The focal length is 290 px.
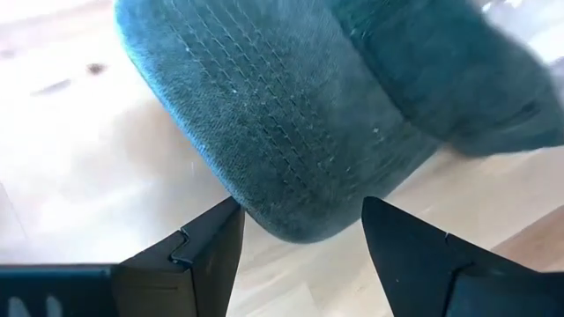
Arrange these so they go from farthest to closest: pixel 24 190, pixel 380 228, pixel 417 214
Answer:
pixel 417 214
pixel 24 190
pixel 380 228

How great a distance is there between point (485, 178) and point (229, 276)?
0.211 metres

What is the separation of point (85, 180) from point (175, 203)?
5.0 centimetres

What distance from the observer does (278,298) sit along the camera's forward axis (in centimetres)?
17.4

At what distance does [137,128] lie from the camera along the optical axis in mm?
164

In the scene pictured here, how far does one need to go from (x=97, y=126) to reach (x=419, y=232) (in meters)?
0.169

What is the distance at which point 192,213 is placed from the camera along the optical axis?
0.167 metres

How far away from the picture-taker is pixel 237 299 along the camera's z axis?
0.169 metres

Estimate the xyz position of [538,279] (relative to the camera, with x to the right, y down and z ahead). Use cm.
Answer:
(3.9, 1.8, 4.3)

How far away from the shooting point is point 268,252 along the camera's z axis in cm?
17.5

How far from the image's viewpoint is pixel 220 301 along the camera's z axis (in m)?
0.077

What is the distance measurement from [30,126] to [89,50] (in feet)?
0.171

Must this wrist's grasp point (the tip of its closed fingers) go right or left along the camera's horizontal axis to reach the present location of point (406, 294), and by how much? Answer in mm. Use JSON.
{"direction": "right", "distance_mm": 23}

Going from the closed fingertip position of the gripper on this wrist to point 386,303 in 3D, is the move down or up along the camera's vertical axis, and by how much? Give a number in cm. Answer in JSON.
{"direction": "down", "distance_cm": 7.6}

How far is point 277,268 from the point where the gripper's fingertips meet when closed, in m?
0.082

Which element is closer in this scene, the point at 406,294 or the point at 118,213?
the point at 406,294

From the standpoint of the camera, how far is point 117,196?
0.522 feet

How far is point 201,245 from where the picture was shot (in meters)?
0.066

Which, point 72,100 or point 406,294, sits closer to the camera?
point 406,294

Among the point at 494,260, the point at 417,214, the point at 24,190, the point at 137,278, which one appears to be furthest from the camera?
the point at 417,214

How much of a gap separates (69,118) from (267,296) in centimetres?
15.3

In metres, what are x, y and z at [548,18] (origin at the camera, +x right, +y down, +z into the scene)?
(0.219, -0.119, 0.235)

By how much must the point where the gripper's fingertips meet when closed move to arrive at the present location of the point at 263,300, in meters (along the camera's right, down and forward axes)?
(-0.022, 0.065, 0.062)

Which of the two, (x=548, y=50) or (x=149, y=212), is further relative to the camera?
(x=548, y=50)

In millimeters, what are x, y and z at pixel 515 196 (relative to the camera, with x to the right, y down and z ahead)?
(178, 27, 216)

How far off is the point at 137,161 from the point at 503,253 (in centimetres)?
26.2

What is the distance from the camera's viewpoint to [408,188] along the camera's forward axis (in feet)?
0.649
